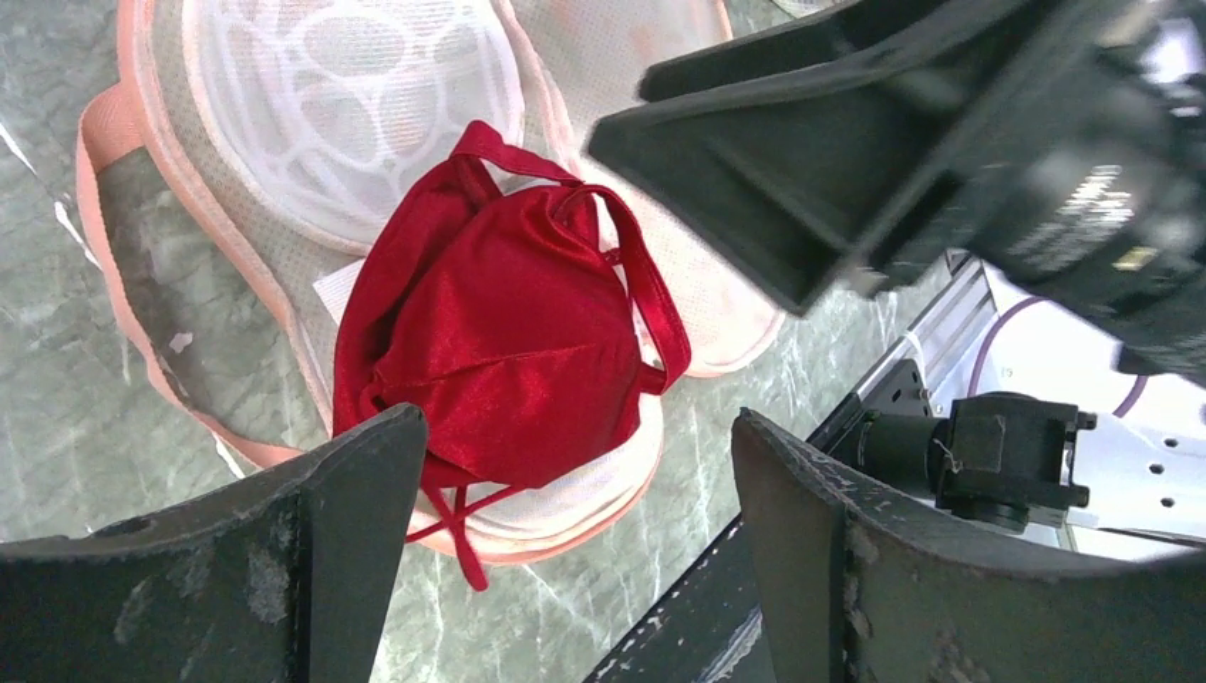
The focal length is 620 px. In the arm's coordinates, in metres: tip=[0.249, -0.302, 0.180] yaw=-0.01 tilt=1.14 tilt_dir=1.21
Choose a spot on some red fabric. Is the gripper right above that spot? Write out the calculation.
Red fabric: pixel (488, 337)
Spot straight below the gripper: (374, 419)
Gap right in the picture: about 0.020 m
Gap up in the picture: about 0.031 m
Picture right, in the arm's axes = (cos(yaw), sin(yaw)) = (cos(-0.01), sin(-0.01)) = (1.000, -0.010)
Picture up, in the arm's axes = (-sin(yaw), cos(yaw)) = (0.010, 1.000)
Move = gap right * picture right + gap up * picture up = 0.020 * (1.000, -0.010) + 0.031 * (0.010, 1.000) = (0.020, 0.031) m
Goal = tip + move = (0.249, -0.302) + (0.020, 0.031) = (0.269, -0.271) m
Distance to move = sqrt(0.020^2 + 0.031^2) = 0.037 m
Lined up (within 0.02 m)? 0.037 >= 0.02, so no
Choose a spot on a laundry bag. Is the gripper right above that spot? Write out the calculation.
Laundry bag: pixel (295, 106)
Spot straight below the gripper: (374, 419)
Gap right in the picture: about -0.046 m
Gap up in the picture: about 0.132 m
Picture right, in the arm's axes = (cos(yaw), sin(yaw)) = (cos(-0.01), sin(-0.01)) = (1.000, -0.010)
Picture up, in the arm's axes = (-sin(yaw), cos(yaw)) = (0.010, 1.000)
Move = gap right * picture right + gap up * picture up = -0.046 * (1.000, -0.010) + 0.132 * (0.010, 1.000) = (-0.045, 0.132) m
Goal = tip + move = (0.249, -0.302) + (-0.045, 0.132) = (0.204, -0.170) m
Distance to move = sqrt((-0.045)^2 + 0.132^2) = 0.139 m
Lined up (within 0.02 m)? 0.139 >= 0.02, so no
